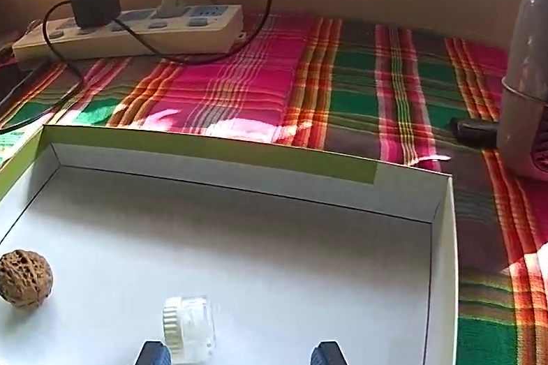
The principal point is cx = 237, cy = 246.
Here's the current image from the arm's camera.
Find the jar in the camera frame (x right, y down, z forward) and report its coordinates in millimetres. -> [-17, 31, 159]
